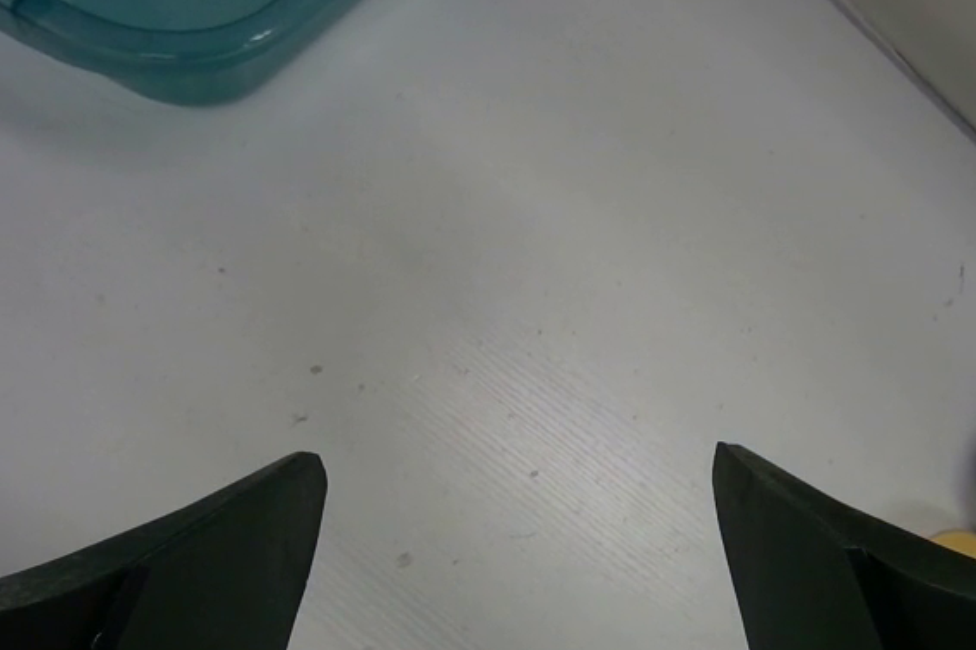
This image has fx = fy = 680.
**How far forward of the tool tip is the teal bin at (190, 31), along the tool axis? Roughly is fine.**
About 22 cm

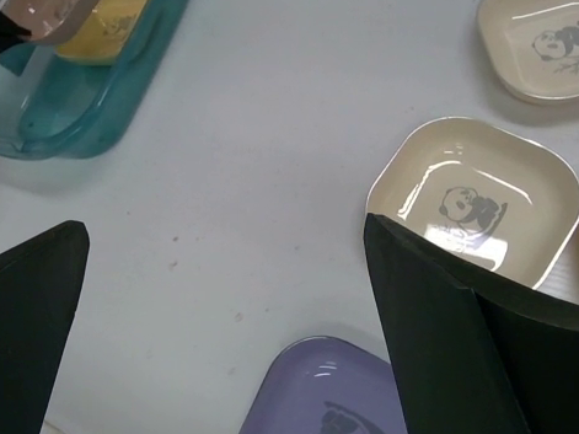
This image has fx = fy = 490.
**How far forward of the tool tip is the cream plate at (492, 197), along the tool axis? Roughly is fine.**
About 16 cm

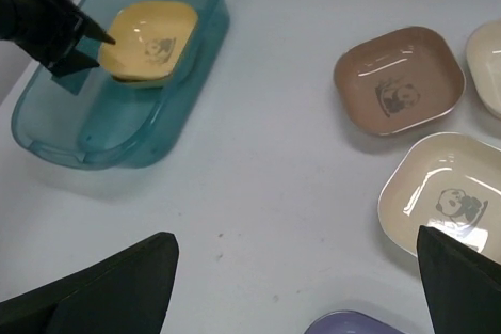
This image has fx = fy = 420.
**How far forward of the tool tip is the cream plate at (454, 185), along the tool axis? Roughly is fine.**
About 22 cm

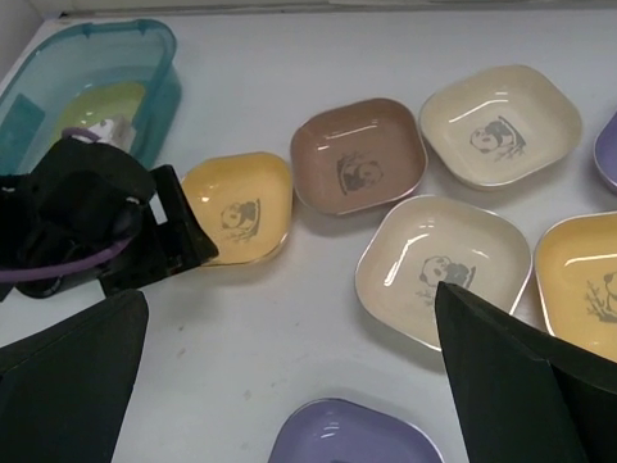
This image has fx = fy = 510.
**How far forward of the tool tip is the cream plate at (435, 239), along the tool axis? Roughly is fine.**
About 24 cm

